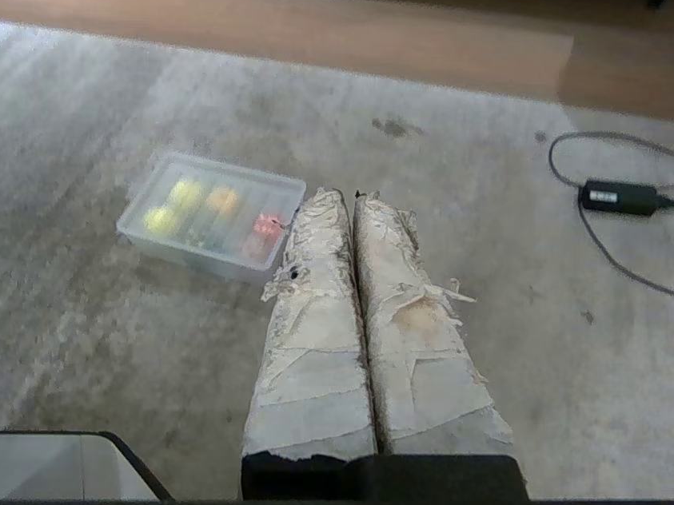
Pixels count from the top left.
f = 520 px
Query: For this image, is the camera closer to the spot at pixel <279, 152> or not, when compared with the spot at pixel <244, 392>?
Result: No
Query: Which is nearest the camera out of the spot at pixel <105, 248> and the spot at pixel <436, 129>?
Result: The spot at pixel <105, 248>
Query: Estimate the camera's range to the spot at pixel <360, 12>.
Result: About 1272 millimeters
Query: Does the spot at pixel <657, 68> sit beyond the 500 millimeters mark from the camera?
Result: Yes
